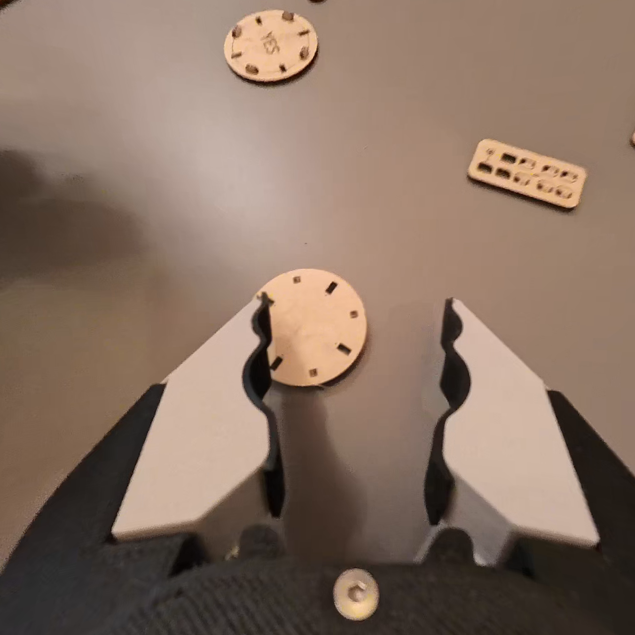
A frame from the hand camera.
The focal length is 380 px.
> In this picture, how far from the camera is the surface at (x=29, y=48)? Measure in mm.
About 250 mm from the camera.
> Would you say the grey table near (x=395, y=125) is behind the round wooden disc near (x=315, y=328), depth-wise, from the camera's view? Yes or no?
yes
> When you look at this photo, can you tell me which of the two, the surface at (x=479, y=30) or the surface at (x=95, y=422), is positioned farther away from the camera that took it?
That would be the surface at (x=479, y=30).
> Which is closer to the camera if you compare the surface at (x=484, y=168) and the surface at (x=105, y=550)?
I'd say the surface at (x=105, y=550).
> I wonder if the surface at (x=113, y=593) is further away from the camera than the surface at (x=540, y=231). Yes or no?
no
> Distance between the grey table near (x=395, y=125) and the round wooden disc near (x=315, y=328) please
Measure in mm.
The distance is about 120 mm.
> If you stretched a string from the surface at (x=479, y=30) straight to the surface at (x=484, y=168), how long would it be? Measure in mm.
Around 97 mm.
